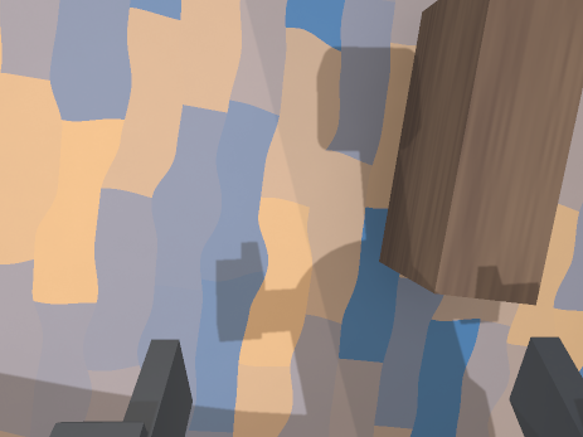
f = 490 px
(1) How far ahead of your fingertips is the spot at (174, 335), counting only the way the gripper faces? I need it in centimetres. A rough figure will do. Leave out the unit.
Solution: 7
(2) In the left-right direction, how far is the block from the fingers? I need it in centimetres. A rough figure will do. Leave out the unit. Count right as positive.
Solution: 5
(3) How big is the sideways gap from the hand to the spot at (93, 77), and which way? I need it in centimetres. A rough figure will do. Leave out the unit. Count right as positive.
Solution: -10
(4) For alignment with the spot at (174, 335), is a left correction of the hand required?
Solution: yes
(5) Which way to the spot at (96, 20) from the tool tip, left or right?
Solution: left
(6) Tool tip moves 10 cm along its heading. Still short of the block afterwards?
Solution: no
